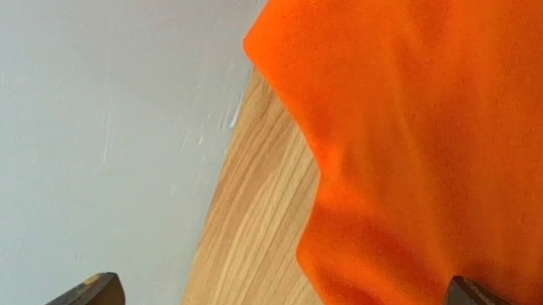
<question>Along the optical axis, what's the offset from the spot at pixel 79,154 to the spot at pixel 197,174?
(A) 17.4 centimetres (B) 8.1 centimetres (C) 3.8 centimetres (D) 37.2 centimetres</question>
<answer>(C)</answer>
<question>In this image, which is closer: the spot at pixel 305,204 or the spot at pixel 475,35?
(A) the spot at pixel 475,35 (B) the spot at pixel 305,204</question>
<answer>(A)</answer>
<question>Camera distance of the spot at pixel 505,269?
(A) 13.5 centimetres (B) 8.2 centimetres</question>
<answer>(A)</answer>
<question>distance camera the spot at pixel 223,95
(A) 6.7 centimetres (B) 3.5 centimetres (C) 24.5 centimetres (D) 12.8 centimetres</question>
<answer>(C)</answer>
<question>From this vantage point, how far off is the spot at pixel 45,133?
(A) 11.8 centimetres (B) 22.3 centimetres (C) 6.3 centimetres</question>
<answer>(B)</answer>
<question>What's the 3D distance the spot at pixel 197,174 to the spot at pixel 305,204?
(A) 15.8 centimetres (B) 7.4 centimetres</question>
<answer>(B)</answer>
